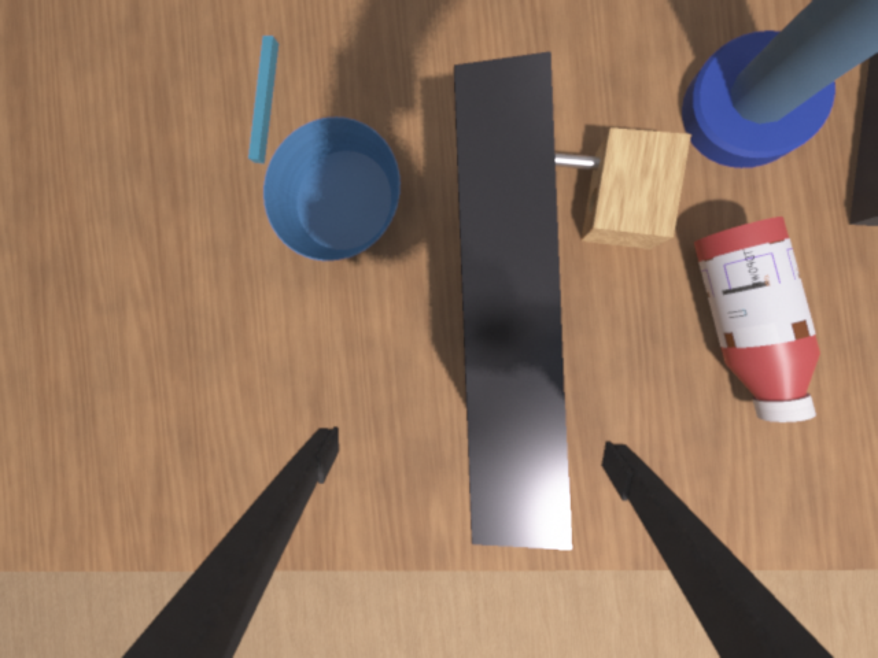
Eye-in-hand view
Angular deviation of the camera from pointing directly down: 8 degrees
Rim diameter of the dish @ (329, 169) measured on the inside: 0.112 metres
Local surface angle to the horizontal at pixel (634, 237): 88 degrees
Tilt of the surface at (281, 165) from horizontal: 63 degrees
